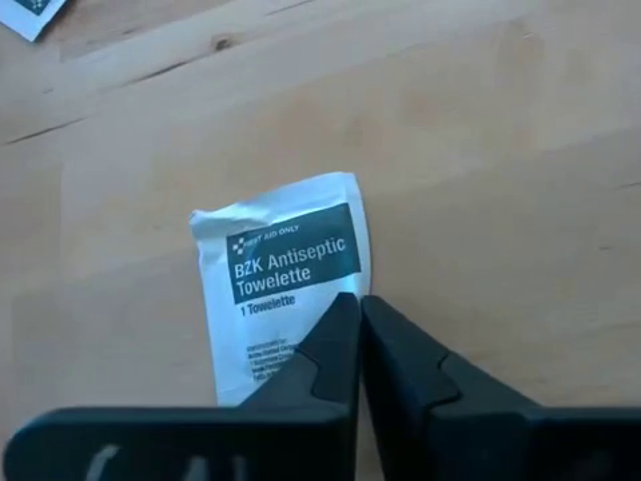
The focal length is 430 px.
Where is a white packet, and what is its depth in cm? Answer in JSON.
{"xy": [283, 241], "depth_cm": 10.7}
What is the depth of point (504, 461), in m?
0.040
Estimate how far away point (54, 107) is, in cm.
13.7
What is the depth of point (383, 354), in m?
0.077
